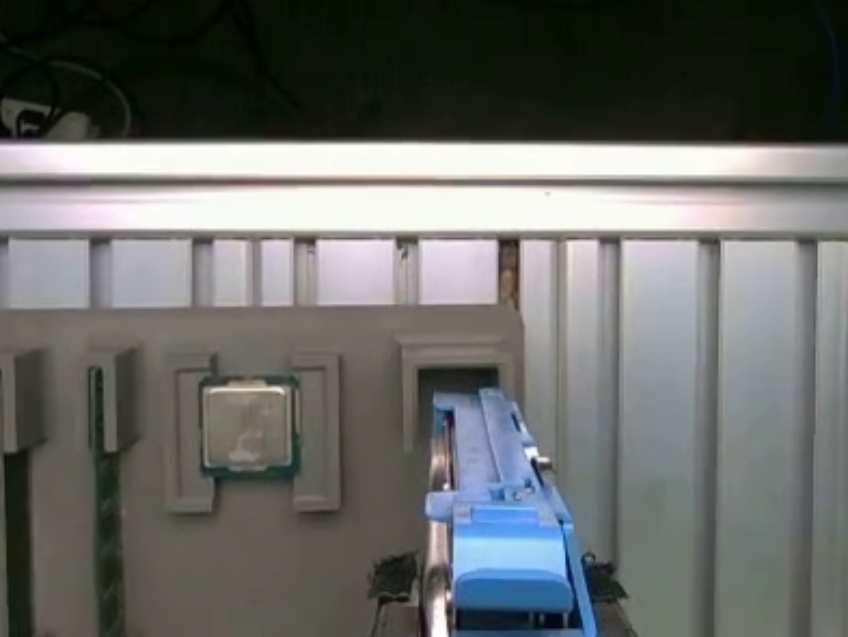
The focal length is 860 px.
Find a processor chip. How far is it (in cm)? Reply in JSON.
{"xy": [247, 430], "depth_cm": 31.2}
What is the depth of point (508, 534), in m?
0.135
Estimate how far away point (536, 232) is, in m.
0.335
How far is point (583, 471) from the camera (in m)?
0.337
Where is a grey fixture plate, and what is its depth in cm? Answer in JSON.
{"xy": [361, 350], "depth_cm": 32.5}
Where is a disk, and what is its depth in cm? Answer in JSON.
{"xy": [495, 489], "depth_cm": 16.1}
